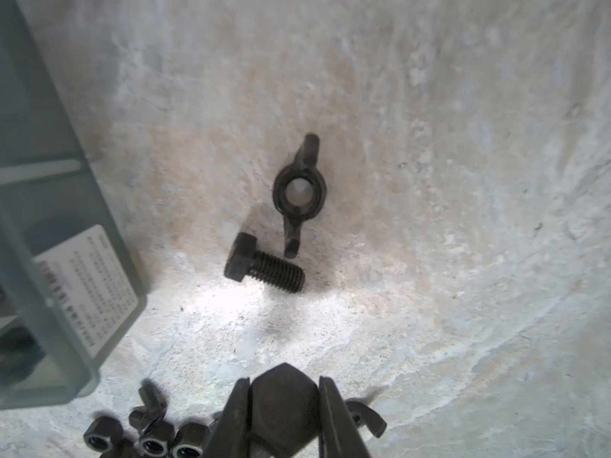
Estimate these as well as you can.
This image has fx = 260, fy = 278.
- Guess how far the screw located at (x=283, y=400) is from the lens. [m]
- Roughly 0.082 metres.
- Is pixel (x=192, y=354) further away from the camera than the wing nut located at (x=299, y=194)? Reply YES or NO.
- YES.
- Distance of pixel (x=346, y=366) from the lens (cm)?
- Roughly 13.4 centimetres.
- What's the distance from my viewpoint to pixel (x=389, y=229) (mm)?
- Roughly 109 millimetres.
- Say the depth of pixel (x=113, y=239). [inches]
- Roughly 4.1 inches.
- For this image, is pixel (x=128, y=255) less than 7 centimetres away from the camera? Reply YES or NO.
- NO.
